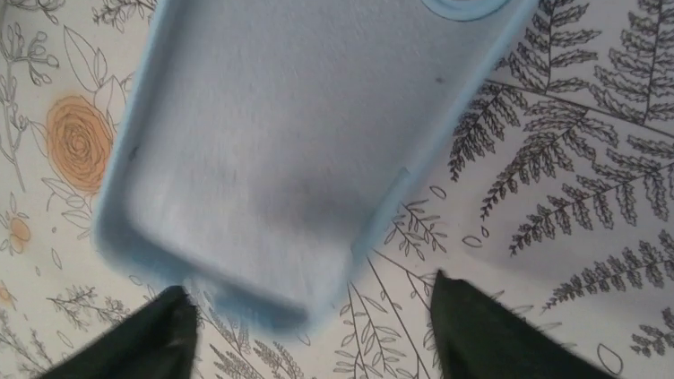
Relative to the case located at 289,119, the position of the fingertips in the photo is lower.
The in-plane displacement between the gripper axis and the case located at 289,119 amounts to 10mm left and 34mm up.
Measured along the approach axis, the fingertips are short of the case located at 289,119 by 40mm.
